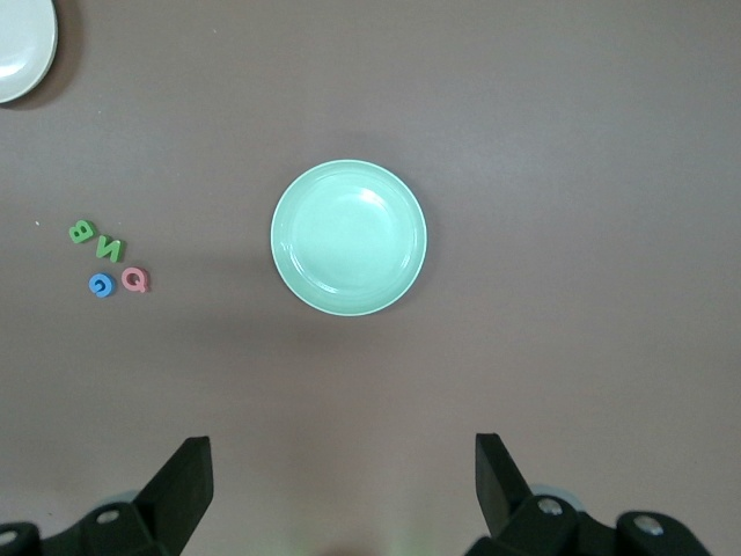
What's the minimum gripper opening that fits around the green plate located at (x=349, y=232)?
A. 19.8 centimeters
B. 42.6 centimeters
A
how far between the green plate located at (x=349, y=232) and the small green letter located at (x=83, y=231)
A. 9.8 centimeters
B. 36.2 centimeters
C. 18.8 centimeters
B
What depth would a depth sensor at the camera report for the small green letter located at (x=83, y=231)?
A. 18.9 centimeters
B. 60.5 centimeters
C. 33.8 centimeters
B
